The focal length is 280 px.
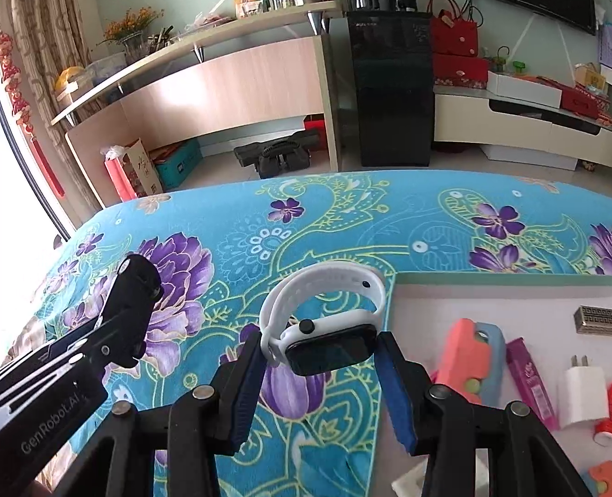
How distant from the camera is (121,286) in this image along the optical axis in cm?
14.5

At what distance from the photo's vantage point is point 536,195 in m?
0.28

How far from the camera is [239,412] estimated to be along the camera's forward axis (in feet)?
0.24

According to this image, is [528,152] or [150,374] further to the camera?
[528,152]

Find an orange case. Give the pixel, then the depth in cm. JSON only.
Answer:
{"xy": [466, 359], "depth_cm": 14.0}

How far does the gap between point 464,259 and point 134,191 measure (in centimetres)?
143.4

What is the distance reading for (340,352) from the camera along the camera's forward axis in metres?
0.10

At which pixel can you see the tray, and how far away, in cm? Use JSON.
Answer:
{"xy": [522, 283], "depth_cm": 18.5}

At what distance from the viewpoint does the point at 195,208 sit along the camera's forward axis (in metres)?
0.39

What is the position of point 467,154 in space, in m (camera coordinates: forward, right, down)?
(1.233, 0.825, -0.502)

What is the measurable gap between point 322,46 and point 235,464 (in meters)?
0.96

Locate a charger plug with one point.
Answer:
[583, 393]

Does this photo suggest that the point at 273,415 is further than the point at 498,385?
Yes

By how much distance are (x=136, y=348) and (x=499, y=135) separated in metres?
1.46

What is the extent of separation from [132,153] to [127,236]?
106.8 centimetres

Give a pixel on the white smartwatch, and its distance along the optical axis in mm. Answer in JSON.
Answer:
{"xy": [323, 325], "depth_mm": 99}

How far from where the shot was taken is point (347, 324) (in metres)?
0.10

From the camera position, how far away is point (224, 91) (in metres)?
1.22

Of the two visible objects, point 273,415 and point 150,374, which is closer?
point 273,415

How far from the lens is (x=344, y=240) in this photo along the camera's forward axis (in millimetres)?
282

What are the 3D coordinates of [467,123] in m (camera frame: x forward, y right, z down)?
(1.026, 0.710, -0.572)
